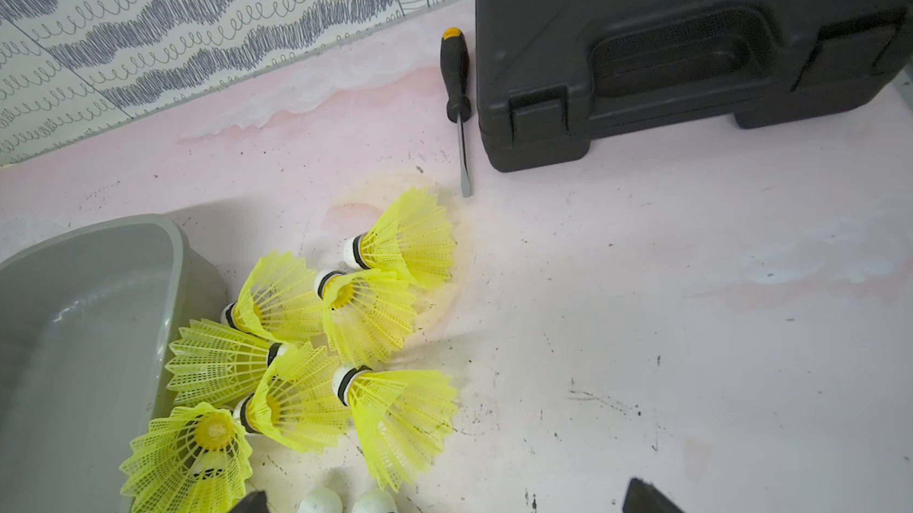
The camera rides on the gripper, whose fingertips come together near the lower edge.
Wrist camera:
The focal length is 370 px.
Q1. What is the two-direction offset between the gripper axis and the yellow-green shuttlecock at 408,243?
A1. left: 2.5 centimeters, up: 1.5 centimeters

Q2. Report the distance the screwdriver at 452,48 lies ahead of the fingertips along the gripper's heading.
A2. 30.6 centimeters

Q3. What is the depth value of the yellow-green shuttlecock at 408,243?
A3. 23.0 centimeters

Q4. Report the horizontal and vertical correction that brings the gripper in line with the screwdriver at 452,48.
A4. right: 0.3 centimeters, up: 12.8 centimeters

